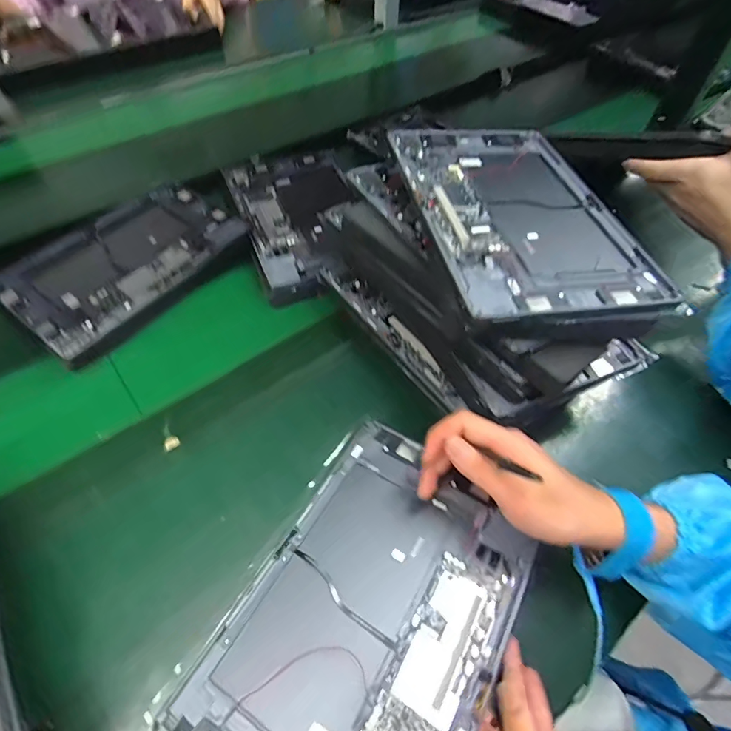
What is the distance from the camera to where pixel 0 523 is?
1.108ft

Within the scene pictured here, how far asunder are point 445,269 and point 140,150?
982 mm

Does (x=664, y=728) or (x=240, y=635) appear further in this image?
(x=664, y=728)

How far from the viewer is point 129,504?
1.205 ft

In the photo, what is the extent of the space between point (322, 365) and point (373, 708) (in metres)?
0.291

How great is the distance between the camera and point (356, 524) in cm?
34.1

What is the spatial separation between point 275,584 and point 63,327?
342 millimetres

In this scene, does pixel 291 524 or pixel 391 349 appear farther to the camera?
pixel 391 349

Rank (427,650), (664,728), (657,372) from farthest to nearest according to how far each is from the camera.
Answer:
(657,372), (664,728), (427,650)

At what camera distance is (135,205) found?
557 mm

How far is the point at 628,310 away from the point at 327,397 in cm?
27.2

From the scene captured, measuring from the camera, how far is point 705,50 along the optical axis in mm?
514

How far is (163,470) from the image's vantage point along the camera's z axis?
0.385m

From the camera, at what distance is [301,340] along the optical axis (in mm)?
478

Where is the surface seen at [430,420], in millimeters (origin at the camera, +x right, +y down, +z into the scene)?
(60, 51, 399)

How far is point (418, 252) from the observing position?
0.370 m

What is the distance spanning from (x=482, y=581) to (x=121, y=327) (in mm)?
416

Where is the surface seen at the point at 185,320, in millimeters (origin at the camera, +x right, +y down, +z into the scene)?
(-197, -49, 472)

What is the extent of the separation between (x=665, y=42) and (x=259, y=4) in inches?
84.85

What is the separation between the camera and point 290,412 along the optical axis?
430 millimetres

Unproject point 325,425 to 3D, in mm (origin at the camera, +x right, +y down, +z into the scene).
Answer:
(-39, 58, 424)

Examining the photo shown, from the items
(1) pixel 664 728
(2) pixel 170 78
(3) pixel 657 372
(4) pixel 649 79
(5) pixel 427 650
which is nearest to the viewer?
(5) pixel 427 650
